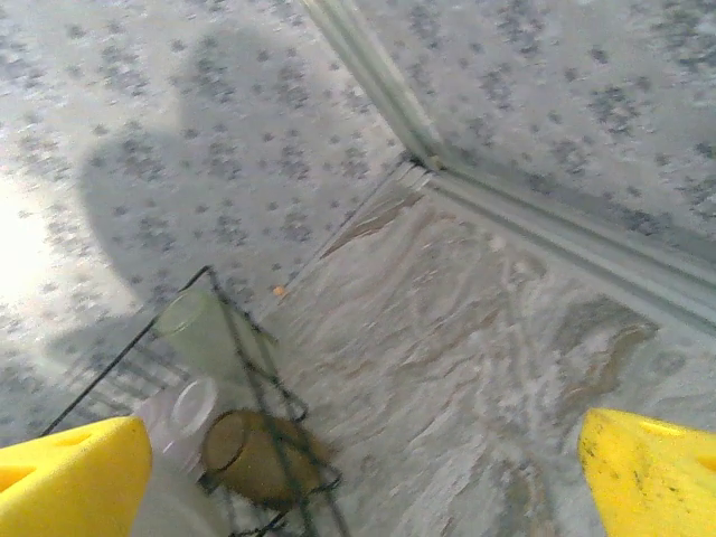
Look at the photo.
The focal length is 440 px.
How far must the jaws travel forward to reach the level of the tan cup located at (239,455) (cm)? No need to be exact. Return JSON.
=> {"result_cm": 16}
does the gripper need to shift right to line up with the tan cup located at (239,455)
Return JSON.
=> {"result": false}
